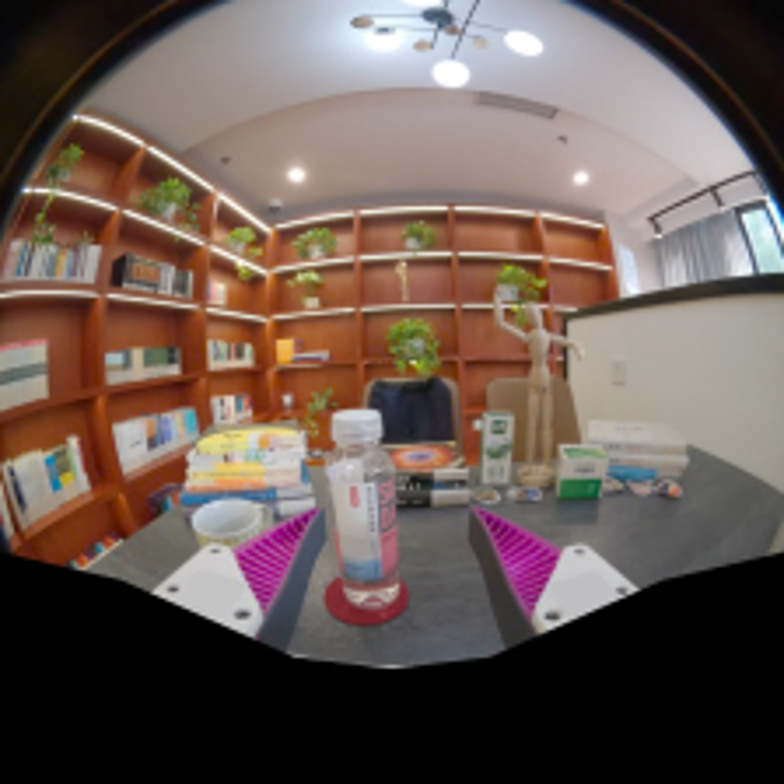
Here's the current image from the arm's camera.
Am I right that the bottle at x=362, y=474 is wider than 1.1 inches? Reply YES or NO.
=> YES.
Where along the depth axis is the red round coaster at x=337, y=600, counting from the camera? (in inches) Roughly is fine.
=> 10 inches.
